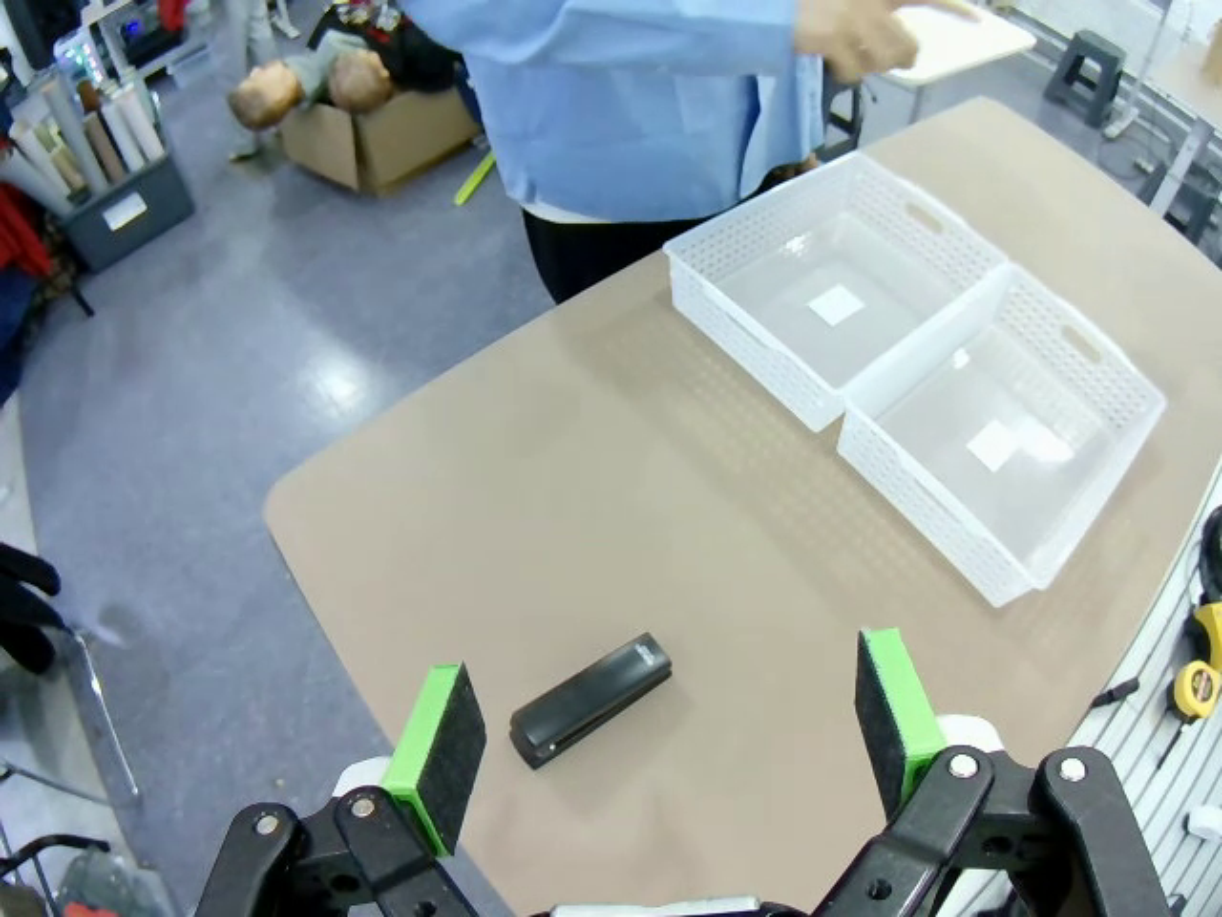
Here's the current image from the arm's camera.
What's your best estimate of how long the stapler is in meters?
The maximum extent of the stapler is roughly 0.115 m.
For this image, determine the depth of the stapler. Use meters.
Seen from the camera, the stapler lies at a depth of 0.433 m.
